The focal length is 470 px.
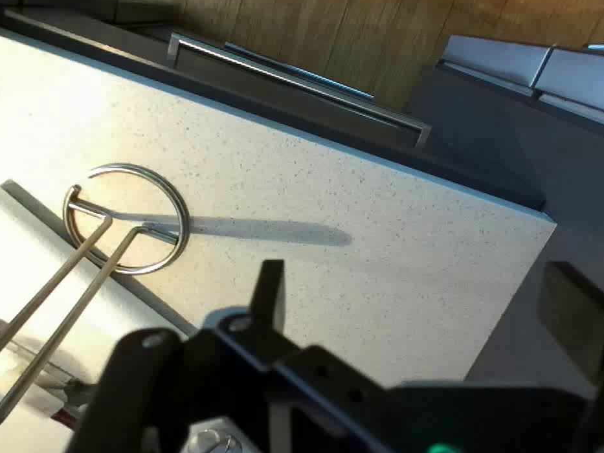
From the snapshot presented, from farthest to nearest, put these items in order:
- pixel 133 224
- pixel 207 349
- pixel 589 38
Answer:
pixel 589 38, pixel 133 224, pixel 207 349

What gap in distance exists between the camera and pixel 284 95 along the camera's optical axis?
56.8cm

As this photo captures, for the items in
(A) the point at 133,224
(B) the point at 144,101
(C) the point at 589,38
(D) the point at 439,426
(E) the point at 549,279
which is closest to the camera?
(D) the point at 439,426

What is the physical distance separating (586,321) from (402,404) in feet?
0.258

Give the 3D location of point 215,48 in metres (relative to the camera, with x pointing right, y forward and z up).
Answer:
(-0.099, 0.553, 0.205)

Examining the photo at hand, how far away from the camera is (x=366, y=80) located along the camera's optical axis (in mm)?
1354

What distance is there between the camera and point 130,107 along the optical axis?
1.670ft

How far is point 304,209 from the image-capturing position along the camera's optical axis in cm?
55.9

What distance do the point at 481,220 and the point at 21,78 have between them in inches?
20.73

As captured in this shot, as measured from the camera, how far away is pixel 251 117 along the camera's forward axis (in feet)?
1.723

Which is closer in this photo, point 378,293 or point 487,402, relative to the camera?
point 487,402

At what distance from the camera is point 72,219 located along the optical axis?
0.560 meters

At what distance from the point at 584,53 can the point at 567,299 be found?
2.275ft

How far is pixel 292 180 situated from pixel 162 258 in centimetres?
18.6

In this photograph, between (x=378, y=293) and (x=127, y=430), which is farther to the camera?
(x=378, y=293)

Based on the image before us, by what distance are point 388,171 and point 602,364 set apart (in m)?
0.428

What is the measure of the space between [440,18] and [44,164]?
1.116 metres

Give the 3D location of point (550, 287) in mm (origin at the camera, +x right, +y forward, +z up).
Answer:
(80, 150, -19)

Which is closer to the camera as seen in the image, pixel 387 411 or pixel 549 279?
pixel 387 411

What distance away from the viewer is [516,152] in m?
0.709

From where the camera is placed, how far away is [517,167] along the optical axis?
2.261 feet

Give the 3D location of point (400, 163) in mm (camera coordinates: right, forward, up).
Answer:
(118, 567, 76)

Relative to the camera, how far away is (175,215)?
22.06 inches
